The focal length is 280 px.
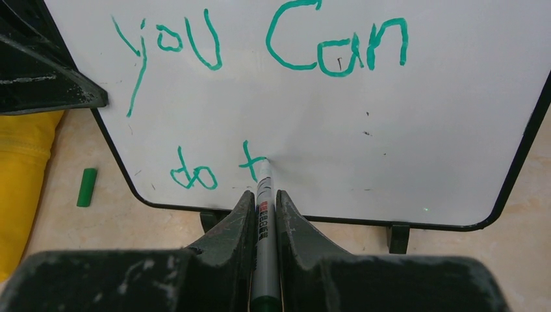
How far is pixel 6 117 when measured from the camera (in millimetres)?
310

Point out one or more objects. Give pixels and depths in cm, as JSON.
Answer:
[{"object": "marker", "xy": [265, 224], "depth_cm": 11.6}]

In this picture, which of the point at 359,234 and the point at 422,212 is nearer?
the point at 422,212

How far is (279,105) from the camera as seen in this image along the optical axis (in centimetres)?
18.7

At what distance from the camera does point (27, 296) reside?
0.030 meters

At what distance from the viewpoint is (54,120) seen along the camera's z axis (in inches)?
13.06

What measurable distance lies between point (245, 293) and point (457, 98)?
15.6 cm

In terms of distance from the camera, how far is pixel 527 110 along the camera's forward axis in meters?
0.155

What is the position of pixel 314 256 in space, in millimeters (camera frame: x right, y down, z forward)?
(10, 24, 68)

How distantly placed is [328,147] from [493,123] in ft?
0.321

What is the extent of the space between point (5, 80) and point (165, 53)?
0.409 ft

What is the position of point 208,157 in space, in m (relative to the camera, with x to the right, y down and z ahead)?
(-0.054, 0.000, 0.226)

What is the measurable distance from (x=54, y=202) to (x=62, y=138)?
0.262 ft

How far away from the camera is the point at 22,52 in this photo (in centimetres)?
19.4

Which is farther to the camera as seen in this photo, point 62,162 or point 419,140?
point 62,162

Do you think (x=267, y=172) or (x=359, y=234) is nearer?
(x=267, y=172)

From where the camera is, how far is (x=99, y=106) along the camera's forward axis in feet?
0.702

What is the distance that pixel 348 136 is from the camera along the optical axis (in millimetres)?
188
